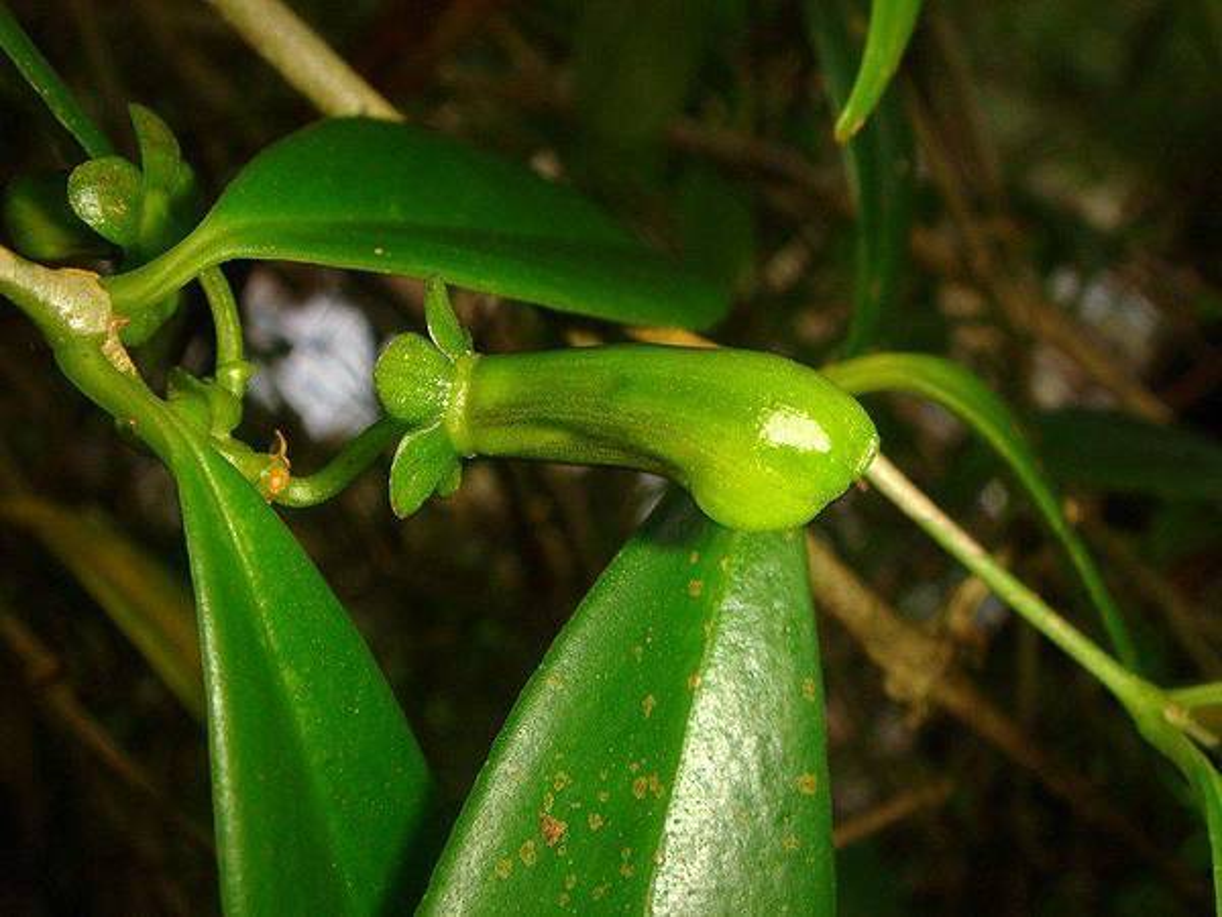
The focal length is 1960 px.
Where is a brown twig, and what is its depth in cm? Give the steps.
Pixel: (966, 702)
Opposite edges: (807, 555), (1202, 893)
Span in the image = sqrt((1202 - 807)^2 + (893 - 555)^2) = 520 px
Physical span: about 4.8 cm
Depth = focal length * physical span / span in the image = 1960 * 4.8 / 520 = 18.1 cm
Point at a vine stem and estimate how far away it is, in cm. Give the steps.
Pixel: (1007, 585)
Opposite edges: (870, 467), (1147, 702)
Span in the image = sqrt((1147 - 870)^2 + (702 - 467)^2) = 363 px
Physical span: about 2.5 cm
Depth = focal length * physical span / span in the image = 1960 * 2.5 / 363 = 13.5 cm
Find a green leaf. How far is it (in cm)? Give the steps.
Pixel: (424, 229)
Opposite edges: (113, 278), (724, 302)
Span in the image = sqrt((724 - 113)^2 + (302 - 278)^2) = 611 px
Physical span: about 3.9 cm
Depth = focal length * physical span / span in the image = 1960 * 3.9 / 611 = 12.5 cm
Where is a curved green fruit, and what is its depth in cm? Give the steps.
Pixel: (632, 420)
Opposite edges: (379, 396), (876, 445)
Span in the image = sqrt((876 - 379)^2 + (445 - 396)^2) = 499 px
Physical span: about 2.9 cm
Depth = focal length * physical span / span in the image = 1960 * 2.9 / 499 = 11.4 cm
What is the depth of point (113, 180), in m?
0.118
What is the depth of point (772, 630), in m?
0.124
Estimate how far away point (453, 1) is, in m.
0.189
